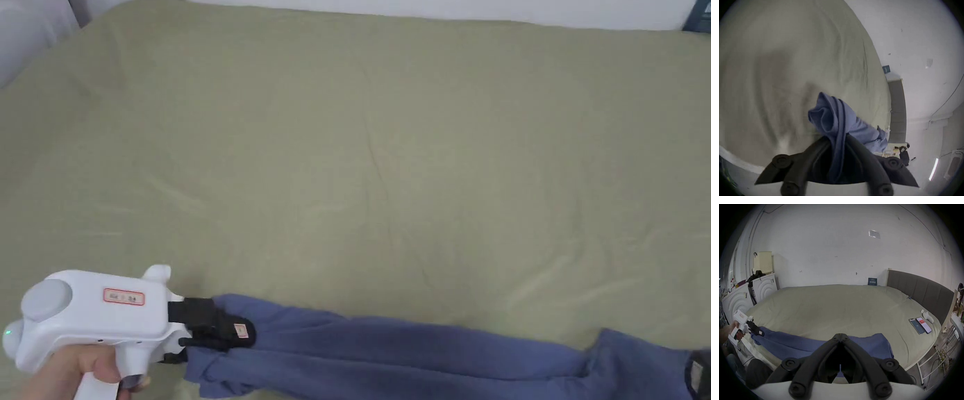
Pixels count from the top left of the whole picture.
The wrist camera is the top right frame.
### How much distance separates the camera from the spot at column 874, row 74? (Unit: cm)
The spot at column 874, row 74 sits about 53.9cm away.

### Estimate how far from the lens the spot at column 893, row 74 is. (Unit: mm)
Somewhere near 1353mm.

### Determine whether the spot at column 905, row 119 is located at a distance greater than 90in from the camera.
No

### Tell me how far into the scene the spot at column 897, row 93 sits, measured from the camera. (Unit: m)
Maybe 1.133m.

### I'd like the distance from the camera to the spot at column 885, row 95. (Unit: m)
The spot at column 885, row 95 sits about 0.858m away.

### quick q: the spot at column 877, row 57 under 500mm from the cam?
No

